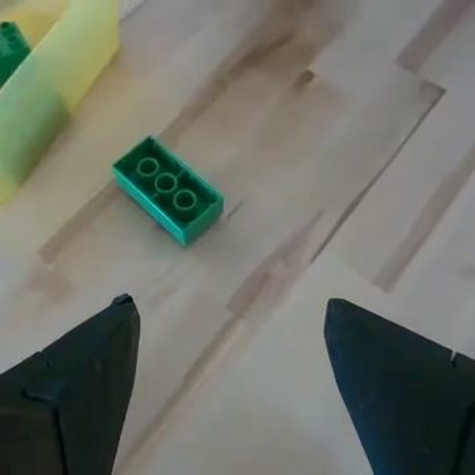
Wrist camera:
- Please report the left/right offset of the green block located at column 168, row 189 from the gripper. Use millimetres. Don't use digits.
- left: twenty-seven millimetres
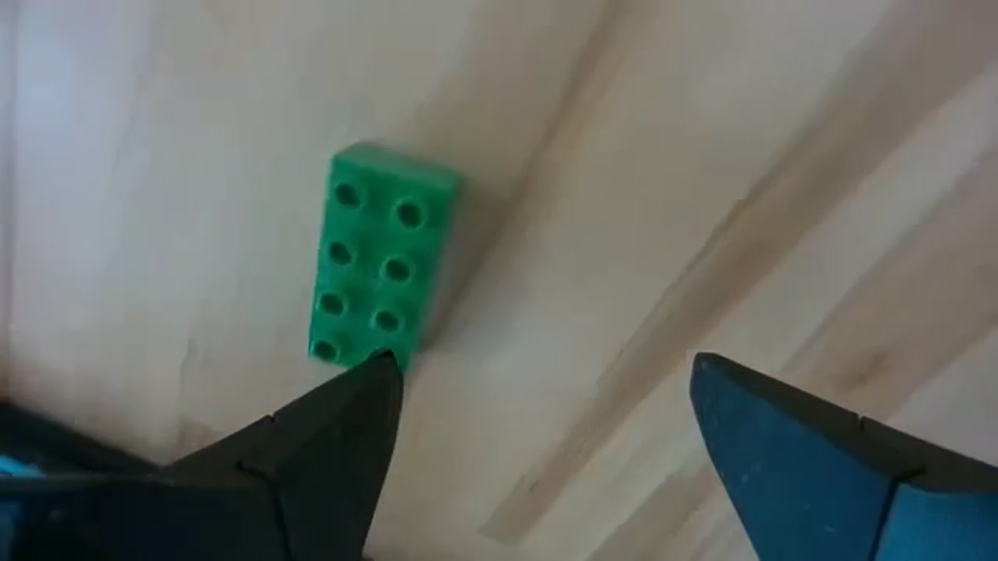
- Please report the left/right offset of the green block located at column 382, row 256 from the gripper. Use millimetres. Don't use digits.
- left: forty millimetres
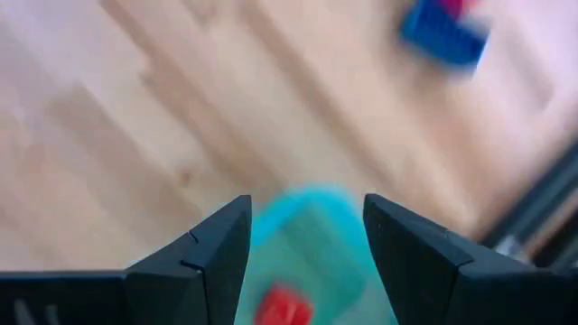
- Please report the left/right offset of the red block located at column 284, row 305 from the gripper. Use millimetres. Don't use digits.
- left: thirteen millimetres
